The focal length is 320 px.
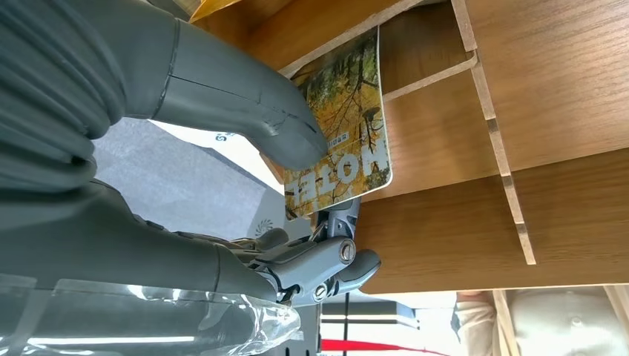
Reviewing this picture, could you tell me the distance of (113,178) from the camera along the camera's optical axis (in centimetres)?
201.7

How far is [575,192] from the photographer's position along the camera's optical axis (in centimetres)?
17.9

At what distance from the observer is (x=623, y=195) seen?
16.7cm

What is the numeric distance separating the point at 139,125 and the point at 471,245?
65.62 inches

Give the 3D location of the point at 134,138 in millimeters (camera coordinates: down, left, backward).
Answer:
(-227, 922, -1638)

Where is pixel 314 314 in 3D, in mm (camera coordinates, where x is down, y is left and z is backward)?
(486, -3, -1167)

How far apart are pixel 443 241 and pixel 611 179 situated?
0.311 feet

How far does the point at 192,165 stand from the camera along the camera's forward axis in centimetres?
182.7

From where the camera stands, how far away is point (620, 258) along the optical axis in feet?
0.511

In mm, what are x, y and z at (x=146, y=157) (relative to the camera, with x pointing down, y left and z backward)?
(-139, 938, -1786)

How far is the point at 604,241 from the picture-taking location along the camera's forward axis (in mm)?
162

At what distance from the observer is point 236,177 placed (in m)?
1.908

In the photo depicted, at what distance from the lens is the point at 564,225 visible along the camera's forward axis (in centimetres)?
17.5

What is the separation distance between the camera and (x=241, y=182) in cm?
196.3
